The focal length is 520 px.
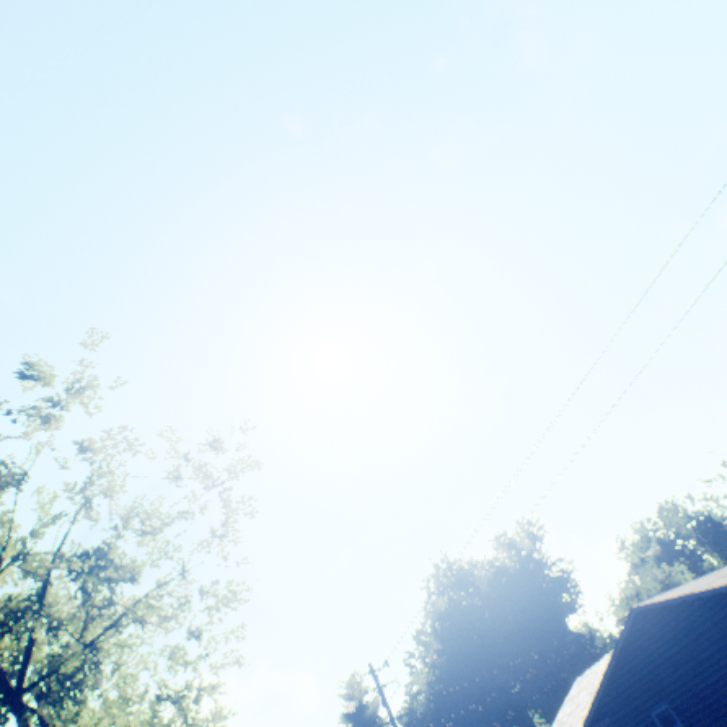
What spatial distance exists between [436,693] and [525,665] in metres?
14.2

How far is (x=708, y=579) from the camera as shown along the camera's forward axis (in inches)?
825

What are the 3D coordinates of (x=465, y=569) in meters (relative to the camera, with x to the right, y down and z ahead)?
(14.70, 29.59, 71.80)

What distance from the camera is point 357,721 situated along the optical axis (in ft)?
212

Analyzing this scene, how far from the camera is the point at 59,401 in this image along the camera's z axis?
17.7 metres

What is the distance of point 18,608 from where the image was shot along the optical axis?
49.7ft

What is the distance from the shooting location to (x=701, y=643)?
18527mm

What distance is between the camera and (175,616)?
766 inches

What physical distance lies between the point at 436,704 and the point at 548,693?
46.2 ft

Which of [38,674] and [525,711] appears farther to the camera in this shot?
[525,711]

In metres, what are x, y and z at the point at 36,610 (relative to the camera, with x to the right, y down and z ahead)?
(-9.45, 7.29, 15.39)

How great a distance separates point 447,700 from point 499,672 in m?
7.76

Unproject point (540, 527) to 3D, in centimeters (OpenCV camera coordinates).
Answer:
(2538, 2364, 7170)

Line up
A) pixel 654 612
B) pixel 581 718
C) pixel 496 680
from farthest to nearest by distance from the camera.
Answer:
pixel 496 680, pixel 581 718, pixel 654 612

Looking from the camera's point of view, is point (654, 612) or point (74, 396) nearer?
point (74, 396)

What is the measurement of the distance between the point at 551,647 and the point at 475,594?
1422 cm

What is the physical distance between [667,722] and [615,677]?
13.0 ft

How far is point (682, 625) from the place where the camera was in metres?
19.2

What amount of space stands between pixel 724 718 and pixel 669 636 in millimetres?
2968

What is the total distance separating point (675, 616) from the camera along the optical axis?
19.4m

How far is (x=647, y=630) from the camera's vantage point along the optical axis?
66.7ft

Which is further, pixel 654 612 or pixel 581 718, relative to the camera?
pixel 581 718

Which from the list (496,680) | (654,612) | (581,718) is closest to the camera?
(654,612)
